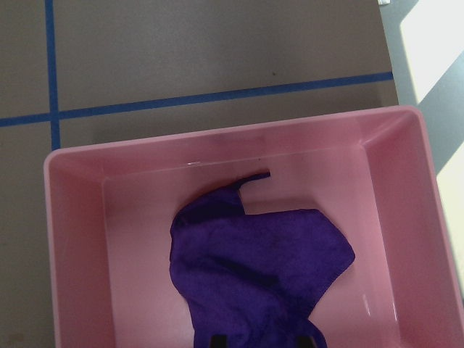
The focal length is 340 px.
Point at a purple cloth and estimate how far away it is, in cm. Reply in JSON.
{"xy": [261, 268], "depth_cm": 34.6}
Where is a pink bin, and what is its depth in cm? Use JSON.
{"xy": [72, 240], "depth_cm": 29.7}
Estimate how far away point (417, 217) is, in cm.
30.6
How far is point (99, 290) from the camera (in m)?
0.34
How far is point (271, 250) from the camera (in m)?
0.35
